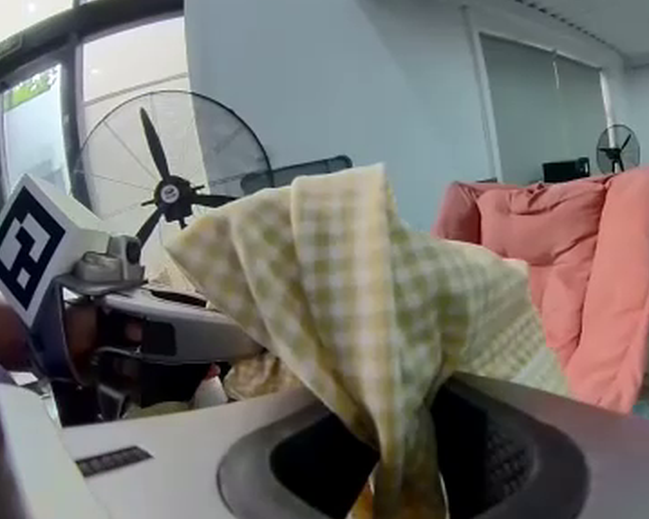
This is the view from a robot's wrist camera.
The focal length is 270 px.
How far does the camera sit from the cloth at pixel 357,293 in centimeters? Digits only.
8.4
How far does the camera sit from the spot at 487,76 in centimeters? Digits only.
196.4
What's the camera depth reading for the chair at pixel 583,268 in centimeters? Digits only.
47.3
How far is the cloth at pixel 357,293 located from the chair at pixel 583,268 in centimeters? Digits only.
71.9
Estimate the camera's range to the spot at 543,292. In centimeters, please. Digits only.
57.6
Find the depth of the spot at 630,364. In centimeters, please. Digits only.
24.6
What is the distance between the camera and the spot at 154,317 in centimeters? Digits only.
15.9
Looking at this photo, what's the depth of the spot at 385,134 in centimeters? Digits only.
192.0
